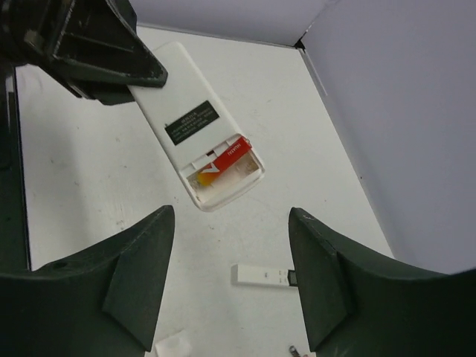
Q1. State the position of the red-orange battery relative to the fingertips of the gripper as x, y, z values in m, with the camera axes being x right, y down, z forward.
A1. [-0.015, -0.022, 0.055]

